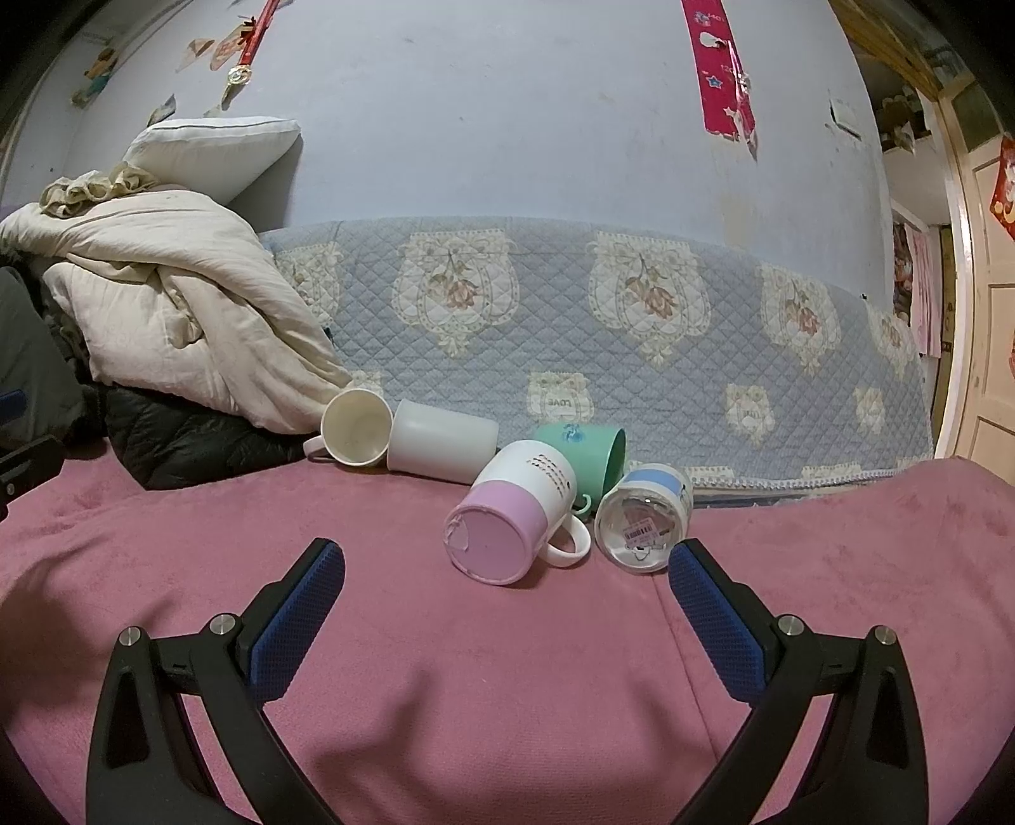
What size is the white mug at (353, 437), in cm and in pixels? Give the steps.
Physical span ≈ 8.3 cm
Endpoints: (349, 466), (362, 389)
Apparent span = √((362 − 349)² + (466 − 389)²) = 78 px
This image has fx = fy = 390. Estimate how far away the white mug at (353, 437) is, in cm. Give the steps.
Distance from the camera = focal length × physical span / apparent span = 390 × 8.3 / 78 = 41.5 cm
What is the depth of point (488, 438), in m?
0.403
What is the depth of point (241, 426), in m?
0.346
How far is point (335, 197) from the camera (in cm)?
61.7
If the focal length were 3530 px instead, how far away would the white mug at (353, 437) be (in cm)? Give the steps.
Distance from the camera = focal length × physical span / apparent span = 3530 × 8.3 / 78 = 375.6 cm
